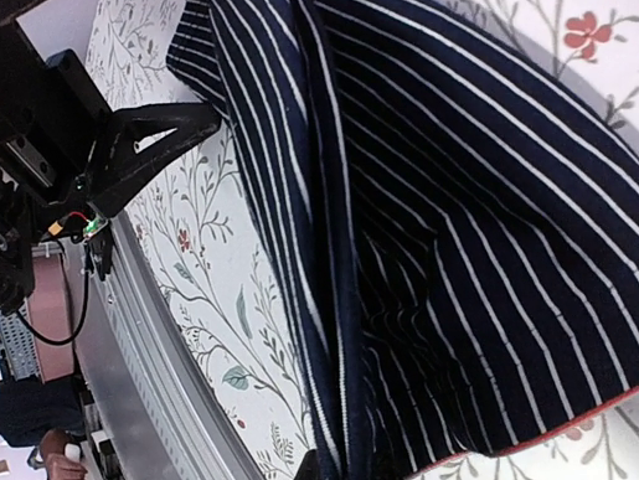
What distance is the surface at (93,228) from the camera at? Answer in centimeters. 40.7 cm.
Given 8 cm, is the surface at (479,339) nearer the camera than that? No.
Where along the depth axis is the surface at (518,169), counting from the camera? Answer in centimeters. 9.8 cm.
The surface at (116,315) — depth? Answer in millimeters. 423 mm.
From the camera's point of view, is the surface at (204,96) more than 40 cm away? No.
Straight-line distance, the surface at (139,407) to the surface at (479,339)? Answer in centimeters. 42.7 cm.
